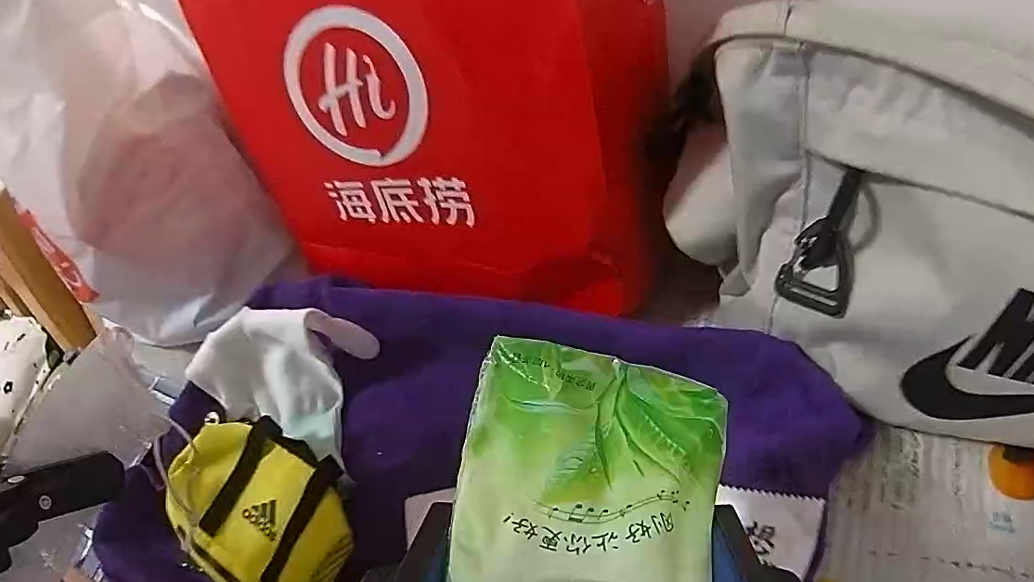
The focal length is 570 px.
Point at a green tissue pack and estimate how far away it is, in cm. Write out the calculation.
Location: (578, 559)
Edge pixels: (452, 524), (709, 537)
Size in pixels = sqrt((709 - 452)^2 + (537 - 524)^2) = 257 px
Actual size: about 4.8 cm
Depth = focal length * actual size / size in pixels = 570 * 4.8 / 257 = 10.6 cm
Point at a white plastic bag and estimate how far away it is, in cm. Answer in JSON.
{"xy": [135, 165], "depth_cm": 25.8}
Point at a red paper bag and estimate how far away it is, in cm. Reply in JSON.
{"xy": [429, 14], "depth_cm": 18.7}
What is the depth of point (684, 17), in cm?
26.9
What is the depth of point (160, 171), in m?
0.274
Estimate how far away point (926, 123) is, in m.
0.167
